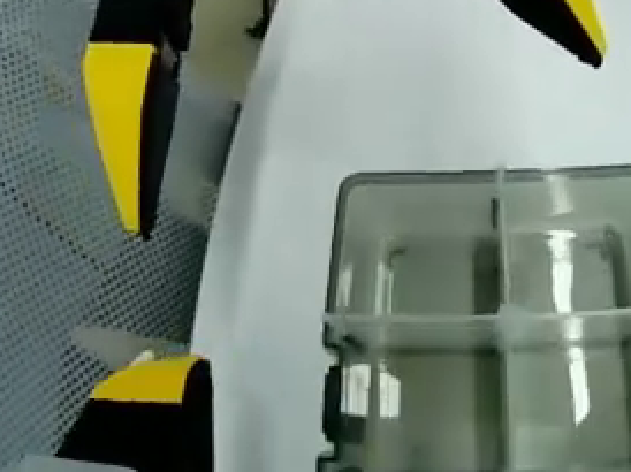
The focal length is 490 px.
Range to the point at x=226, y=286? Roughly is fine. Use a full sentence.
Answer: As far as I can tell, the point at x=226, y=286 is 227mm from the camera.
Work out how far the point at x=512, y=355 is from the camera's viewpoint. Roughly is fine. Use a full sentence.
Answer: The depth at the point at x=512, y=355 is 174mm.
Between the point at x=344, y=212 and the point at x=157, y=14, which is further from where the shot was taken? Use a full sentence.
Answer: Of the point at x=157, y=14 and the point at x=344, y=212, the camera is farther from the point at x=344, y=212.
